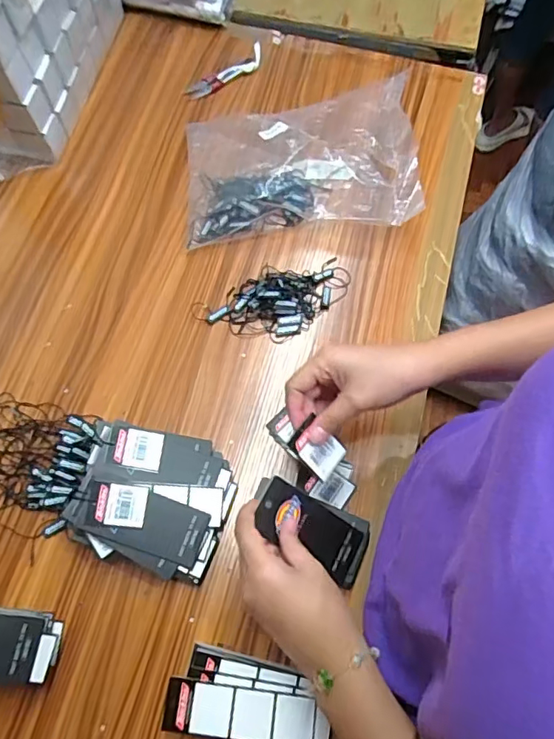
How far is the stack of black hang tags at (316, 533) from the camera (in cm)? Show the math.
Edge pixels: (256, 506), (363, 560)
True size ≈ 10.5 cm
Apparent size = √((363 − 256)² + (560 − 506)²) = 120 px
Focal length ≈ 510 px
Distance from the camera = focal length × true size / apparent size = 510 × 10.5 / 120 = 44.6 cm
